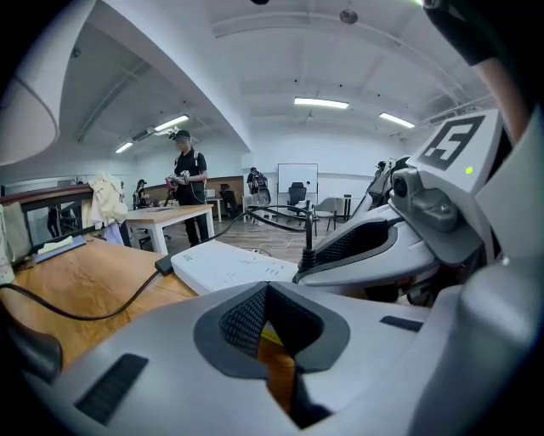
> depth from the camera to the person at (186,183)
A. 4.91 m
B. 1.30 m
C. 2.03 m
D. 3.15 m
B
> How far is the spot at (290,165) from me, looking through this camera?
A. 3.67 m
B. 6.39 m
A
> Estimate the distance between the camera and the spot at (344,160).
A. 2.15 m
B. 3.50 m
B
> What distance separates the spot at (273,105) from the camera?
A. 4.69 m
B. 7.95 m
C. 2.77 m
C
